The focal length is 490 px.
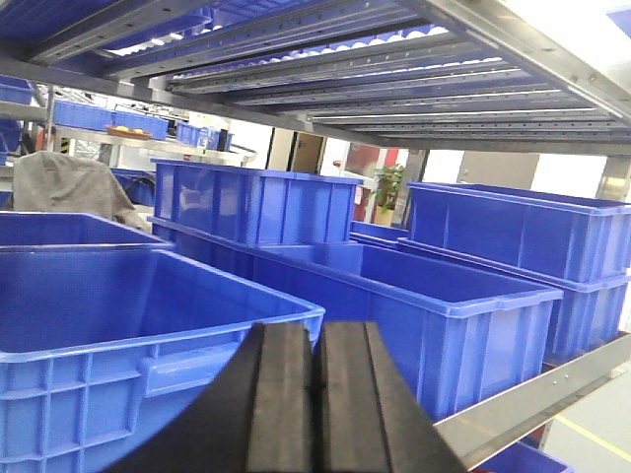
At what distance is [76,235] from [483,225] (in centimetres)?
90.1

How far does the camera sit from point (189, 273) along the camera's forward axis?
0.667 meters

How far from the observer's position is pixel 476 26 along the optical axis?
49.4cm

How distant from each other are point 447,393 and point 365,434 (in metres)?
0.625

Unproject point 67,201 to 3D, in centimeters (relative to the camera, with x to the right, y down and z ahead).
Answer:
(-96.2, -5.4, 201.0)

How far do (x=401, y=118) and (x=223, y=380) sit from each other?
1195mm

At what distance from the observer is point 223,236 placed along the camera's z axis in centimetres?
101.1

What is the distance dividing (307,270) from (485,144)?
85.9cm

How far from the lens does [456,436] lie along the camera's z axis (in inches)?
25.69

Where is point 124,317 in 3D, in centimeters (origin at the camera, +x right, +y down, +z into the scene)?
(-26.7, 15.5, 73.7)

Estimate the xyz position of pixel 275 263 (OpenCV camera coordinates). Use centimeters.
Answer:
(-4.9, 8.7, 86.3)

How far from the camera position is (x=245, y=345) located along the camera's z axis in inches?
4.16

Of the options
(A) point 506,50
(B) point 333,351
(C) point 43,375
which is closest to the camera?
(B) point 333,351

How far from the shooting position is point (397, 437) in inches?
3.07

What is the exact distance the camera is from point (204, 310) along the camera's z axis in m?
0.627

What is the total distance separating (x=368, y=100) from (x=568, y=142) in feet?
1.801

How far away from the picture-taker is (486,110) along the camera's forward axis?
3.283 ft

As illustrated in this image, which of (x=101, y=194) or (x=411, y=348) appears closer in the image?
(x=411, y=348)

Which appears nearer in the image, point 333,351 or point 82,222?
point 333,351

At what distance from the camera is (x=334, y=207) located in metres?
1.098

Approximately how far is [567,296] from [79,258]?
852mm

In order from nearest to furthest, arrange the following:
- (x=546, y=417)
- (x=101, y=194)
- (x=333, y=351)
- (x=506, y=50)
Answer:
(x=333, y=351) < (x=506, y=50) < (x=546, y=417) < (x=101, y=194)

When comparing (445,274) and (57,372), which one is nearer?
(57,372)
